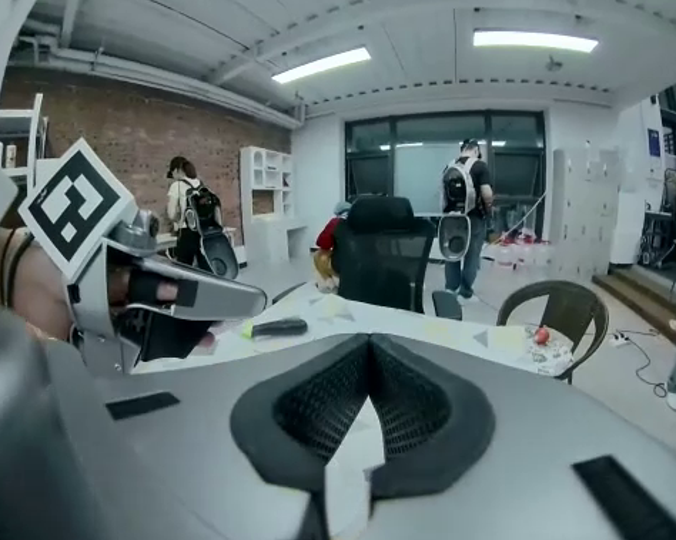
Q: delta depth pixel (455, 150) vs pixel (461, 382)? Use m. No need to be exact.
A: My estimate is 2.8 metres.
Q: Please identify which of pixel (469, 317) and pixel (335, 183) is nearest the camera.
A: That would be pixel (469, 317).
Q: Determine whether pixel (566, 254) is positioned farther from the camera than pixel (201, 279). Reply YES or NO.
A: YES.
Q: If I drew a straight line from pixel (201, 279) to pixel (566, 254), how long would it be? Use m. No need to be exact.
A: Close to 3.6 metres.
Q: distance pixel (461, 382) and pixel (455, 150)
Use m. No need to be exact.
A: About 3.9 metres, straight-line.
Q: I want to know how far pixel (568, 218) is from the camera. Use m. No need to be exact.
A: I'd say 1.8 metres.
